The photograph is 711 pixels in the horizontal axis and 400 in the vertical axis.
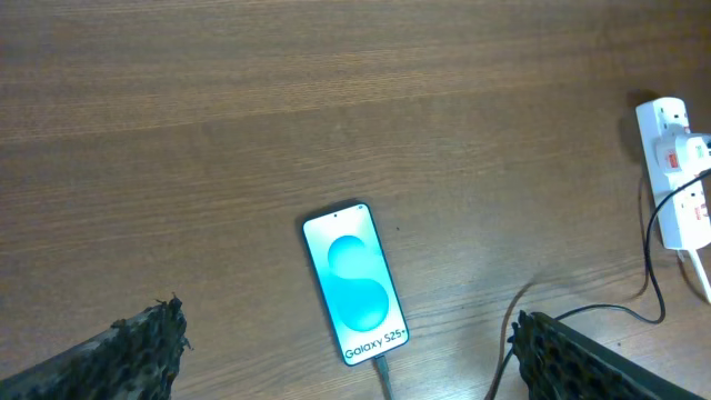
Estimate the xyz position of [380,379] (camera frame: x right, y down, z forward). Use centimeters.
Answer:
(2.6, 19.0, 38.3)

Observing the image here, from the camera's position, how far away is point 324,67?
39.9 cm

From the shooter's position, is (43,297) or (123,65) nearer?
(43,297)

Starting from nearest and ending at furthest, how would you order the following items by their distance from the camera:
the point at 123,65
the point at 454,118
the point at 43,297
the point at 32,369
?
the point at 32,369, the point at 43,297, the point at 123,65, the point at 454,118

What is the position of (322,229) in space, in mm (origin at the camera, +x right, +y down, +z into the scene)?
(-35, 29, 372)

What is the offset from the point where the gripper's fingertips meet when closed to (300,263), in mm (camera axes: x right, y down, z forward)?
(-57, 31, 278)

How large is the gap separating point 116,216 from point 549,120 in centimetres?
51.0

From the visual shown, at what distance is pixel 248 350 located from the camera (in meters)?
0.353

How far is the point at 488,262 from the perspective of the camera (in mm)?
427

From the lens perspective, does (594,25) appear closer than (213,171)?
No

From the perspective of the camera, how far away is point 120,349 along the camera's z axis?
7.5cm

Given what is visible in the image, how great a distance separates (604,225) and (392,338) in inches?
12.89

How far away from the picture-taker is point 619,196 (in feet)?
1.595

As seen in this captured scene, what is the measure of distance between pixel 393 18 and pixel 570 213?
331 mm

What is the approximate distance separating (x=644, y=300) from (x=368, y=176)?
41.7 centimetres

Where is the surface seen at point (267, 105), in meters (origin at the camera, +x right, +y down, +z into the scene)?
(-0.094, -0.101, 0.380)

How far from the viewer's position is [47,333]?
314mm

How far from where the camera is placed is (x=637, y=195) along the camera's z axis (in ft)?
1.621

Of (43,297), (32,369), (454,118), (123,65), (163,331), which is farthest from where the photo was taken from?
(454,118)

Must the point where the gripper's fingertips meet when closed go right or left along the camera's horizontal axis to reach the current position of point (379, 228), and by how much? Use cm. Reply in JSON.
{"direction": "right", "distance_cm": 2.6}

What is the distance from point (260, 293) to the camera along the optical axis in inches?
14.21

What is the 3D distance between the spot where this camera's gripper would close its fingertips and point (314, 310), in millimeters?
291

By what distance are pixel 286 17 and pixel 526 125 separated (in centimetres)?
31.9

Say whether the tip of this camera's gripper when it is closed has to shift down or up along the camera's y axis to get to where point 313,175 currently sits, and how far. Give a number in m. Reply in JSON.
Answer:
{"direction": "up", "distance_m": 0.061}

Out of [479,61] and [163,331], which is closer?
[163,331]

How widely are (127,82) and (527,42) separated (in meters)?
0.474

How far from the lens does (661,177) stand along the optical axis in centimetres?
48.5
